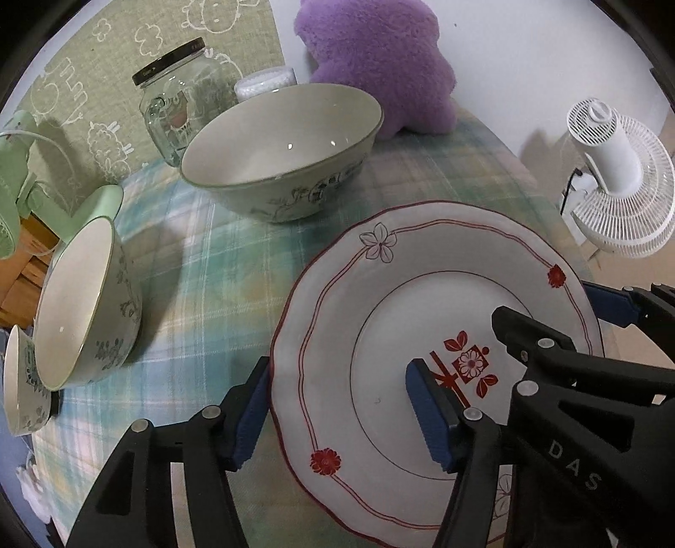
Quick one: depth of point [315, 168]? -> 10.4cm.
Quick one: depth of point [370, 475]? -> 8.7cm.
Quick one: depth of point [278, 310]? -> 15.1cm.
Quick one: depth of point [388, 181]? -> 18.5cm.
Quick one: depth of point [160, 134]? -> 14.8cm.
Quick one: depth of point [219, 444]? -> 6.0cm.
